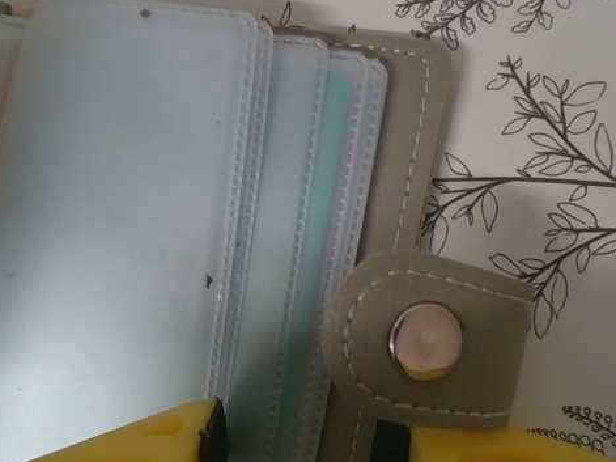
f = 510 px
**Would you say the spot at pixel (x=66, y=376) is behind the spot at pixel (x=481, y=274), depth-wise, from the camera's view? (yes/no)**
yes

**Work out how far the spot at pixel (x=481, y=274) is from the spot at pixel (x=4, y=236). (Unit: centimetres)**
About 8.8 centimetres.

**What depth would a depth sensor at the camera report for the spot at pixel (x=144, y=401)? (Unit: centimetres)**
Somewhere near 9.3 centimetres.

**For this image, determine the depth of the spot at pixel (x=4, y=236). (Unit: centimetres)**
Looks like 9.9 centimetres.

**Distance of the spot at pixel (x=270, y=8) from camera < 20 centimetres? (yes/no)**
yes

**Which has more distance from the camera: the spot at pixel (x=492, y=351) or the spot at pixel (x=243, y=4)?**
The more distant is the spot at pixel (x=243, y=4).

